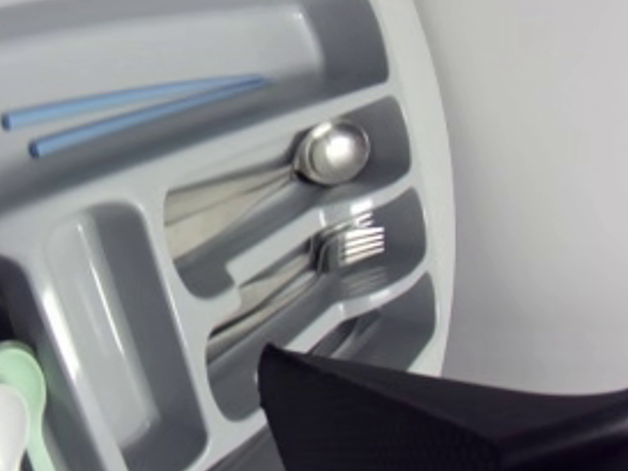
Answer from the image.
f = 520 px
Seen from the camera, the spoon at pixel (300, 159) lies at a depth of 339mm.
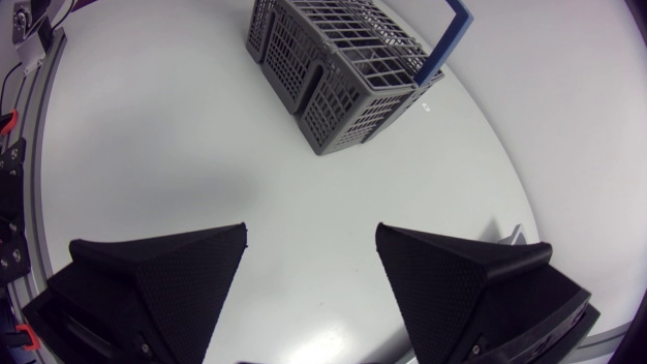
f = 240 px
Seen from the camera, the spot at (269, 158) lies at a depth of 247mm.
